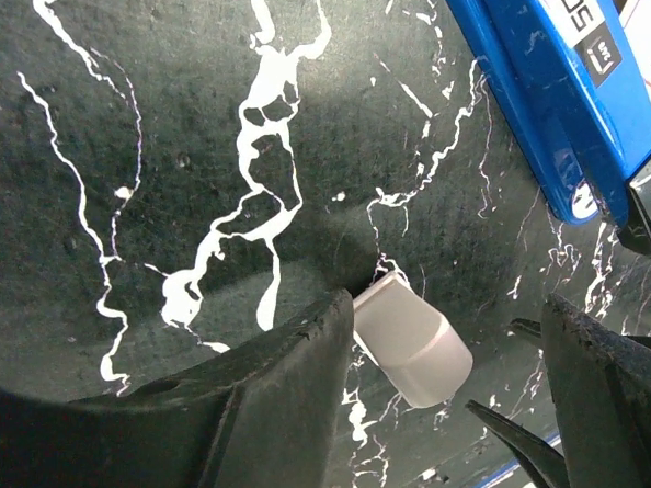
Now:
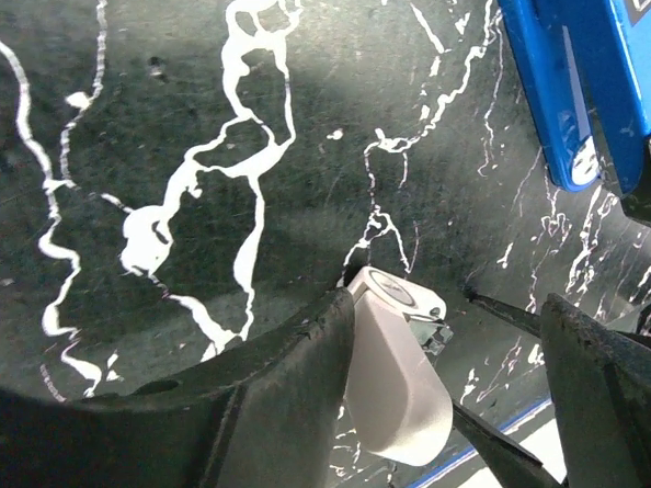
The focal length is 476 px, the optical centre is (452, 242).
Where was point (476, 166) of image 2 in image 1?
[475, 210]
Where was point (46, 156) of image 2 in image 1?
[99, 238]
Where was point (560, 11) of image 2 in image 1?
[534, 75]
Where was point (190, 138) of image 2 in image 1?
[213, 213]
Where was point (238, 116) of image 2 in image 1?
[253, 191]
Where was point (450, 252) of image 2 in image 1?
[458, 289]
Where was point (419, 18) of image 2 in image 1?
[407, 91]
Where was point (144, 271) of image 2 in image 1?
[180, 323]
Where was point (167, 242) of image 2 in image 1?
[198, 299]
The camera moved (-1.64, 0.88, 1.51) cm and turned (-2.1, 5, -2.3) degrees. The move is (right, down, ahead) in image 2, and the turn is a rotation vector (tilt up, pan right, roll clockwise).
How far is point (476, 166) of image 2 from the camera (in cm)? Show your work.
In image 1: (475, 210)
Lens distortion: small
Without the rotation = (475, 210) rotated by (2.1, -5, 2.3) degrees = (435, 193)
Shift in x = 435 − 476 = -41 px
Pixels from centre = 435 − 452 = -17 px
Depth = (focal length × move right − pixels from centre × move ahead) / shift = (476 × (-1.64) − (-17) × 1.51) / (-41) = (-780.64 − (-25.67)) / (-41) = -754.97 / (-41) = 18.4 cm
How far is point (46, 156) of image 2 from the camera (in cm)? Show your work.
In image 1: (99, 238)
Lens distortion: too large to triangulate
Estimated depth ≈ 9.8 cm
